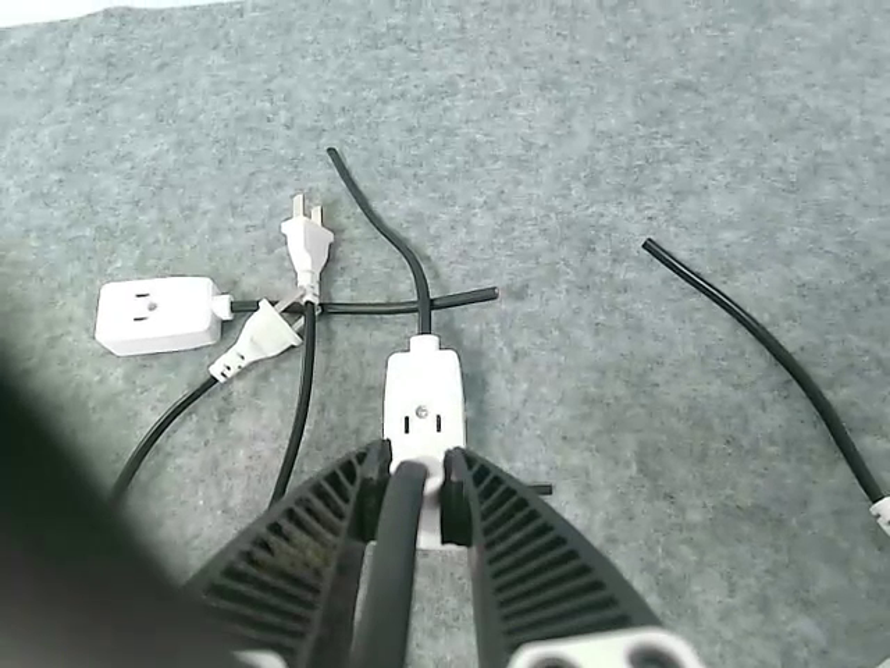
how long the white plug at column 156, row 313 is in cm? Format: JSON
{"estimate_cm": 5.7}
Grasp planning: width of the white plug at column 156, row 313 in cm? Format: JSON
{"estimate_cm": 3.2}
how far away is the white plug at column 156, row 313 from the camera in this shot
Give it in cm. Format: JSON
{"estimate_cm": 27.5}
